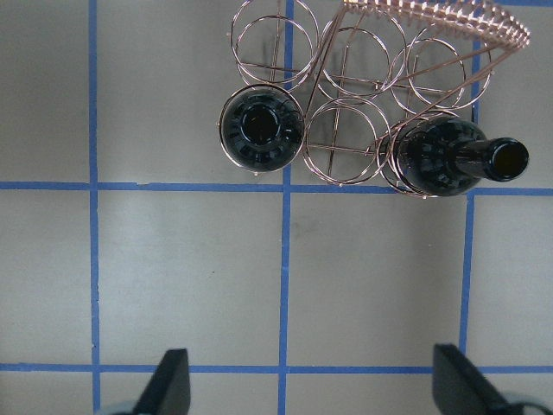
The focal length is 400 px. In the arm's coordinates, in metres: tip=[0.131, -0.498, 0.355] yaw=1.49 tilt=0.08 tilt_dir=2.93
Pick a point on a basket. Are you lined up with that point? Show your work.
Basket: at (432, 13)
Going straight down, the gripper lands at: (286, 248)
Error right in the picture ≈ 0.061 m
Error up in the picture ≈ 0.146 m
Picture right, in the arm's axes = (cos(yaw), sin(yaw)) = (cos(1.49), sin(1.49)) = (0.081, 0.997)
Picture up, in the arm's axes = (-sin(yaw), cos(yaw)) = (-0.997, 0.081)
Move = error right * picture right + error up * picture up = 0.061 * (0.081, 0.997) + 0.146 * (-0.997, 0.081) = (-0.141, 0.073) m
Target = tip + move = (0.131, -0.498) + (-0.141, 0.073) = (-0.010, -0.425) m
Distance to move = sqrt((-0.141)^2 + 0.073^2) = 0.159 m
Lined up (within 0.02 m)? 0.159 >= 0.02, so no
